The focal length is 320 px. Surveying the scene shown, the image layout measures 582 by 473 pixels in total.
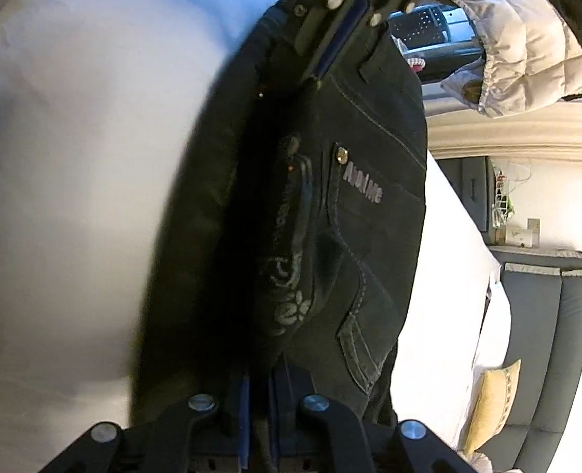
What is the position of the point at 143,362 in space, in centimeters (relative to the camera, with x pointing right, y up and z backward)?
(-6.9, -6.0, -13.1)

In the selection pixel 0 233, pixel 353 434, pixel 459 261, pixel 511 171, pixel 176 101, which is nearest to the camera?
pixel 353 434

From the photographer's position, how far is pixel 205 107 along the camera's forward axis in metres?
0.137

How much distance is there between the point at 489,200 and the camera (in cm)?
140.7

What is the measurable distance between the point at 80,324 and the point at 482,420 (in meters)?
1.454

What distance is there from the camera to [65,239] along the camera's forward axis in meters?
0.107

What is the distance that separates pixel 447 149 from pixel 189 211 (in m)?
1.726

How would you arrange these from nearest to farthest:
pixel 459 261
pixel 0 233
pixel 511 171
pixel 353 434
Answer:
1. pixel 353 434
2. pixel 0 233
3. pixel 459 261
4. pixel 511 171

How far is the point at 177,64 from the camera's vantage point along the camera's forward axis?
0.128m

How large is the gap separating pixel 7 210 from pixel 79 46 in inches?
3.17

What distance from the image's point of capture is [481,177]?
1.437 meters

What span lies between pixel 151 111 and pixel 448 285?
58.9cm

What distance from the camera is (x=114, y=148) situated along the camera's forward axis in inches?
4.39

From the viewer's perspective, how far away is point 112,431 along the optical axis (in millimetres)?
59

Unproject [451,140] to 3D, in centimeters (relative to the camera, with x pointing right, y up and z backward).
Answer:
(85.0, 50.6, -146.2)

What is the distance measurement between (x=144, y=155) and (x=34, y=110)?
56 millimetres

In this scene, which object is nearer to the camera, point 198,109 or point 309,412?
point 309,412

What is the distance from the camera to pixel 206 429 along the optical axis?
0.070 m

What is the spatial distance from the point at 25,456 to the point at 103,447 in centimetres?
10.1

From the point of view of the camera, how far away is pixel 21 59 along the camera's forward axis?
0.272 ft

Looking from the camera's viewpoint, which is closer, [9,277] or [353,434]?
[353,434]

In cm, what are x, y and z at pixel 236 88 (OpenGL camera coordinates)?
(-2.5, 7.2, -14.1)

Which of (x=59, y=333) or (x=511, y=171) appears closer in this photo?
(x=59, y=333)
